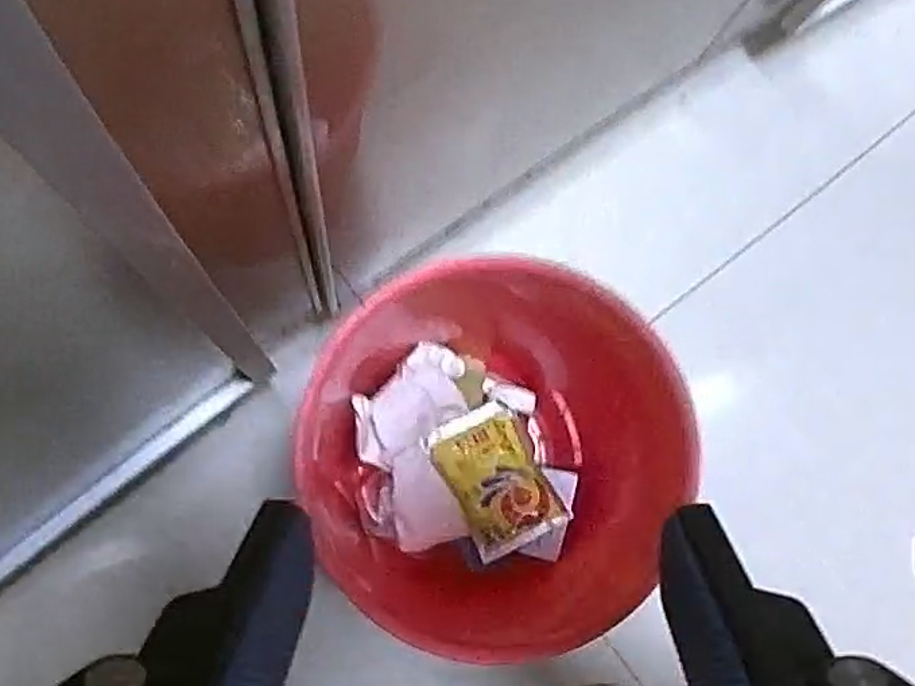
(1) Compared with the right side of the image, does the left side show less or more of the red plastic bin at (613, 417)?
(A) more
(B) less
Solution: (B) less
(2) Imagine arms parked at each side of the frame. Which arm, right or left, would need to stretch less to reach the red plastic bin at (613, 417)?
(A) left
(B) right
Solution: (B) right
